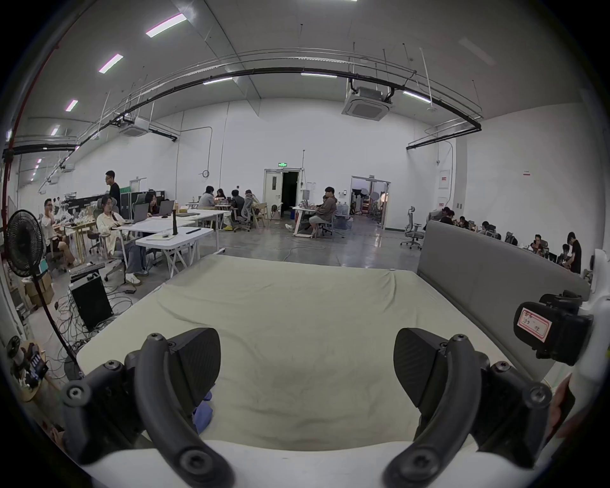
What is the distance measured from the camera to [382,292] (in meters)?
1.141

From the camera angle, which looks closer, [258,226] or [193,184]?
[258,226]

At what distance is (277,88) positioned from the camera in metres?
5.148

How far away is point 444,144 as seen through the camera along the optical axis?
5584mm

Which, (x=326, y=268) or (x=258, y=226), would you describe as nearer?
(x=326, y=268)

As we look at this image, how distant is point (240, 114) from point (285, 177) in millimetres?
3542

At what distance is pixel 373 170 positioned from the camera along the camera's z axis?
664.2 cm

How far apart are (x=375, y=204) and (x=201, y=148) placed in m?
8.187

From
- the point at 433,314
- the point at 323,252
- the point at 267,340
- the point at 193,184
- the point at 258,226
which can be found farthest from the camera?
the point at 193,184

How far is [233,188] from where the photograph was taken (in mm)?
6972

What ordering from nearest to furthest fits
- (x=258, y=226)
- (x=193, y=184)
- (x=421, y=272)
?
1. (x=421, y=272)
2. (x=258, y=226)
3. (x=193, y=184)

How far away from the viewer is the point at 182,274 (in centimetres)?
111.5

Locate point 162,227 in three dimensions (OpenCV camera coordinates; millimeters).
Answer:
(-1403, -168, 1423)

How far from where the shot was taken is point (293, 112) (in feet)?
20.029

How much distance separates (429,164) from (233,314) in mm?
9012

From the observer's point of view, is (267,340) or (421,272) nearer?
(267,340)

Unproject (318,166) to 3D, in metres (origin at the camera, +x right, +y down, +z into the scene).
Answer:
(0.518, -3.074, 6.699)

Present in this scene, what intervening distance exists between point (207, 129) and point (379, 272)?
878.2cm

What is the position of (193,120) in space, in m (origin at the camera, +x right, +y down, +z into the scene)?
(-5.229, -5.832, 6.096)

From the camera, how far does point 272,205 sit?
7143 mm

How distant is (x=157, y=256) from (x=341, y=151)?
271.20 inches

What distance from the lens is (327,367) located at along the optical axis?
0.565 meters

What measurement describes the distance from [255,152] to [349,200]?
14.197ft
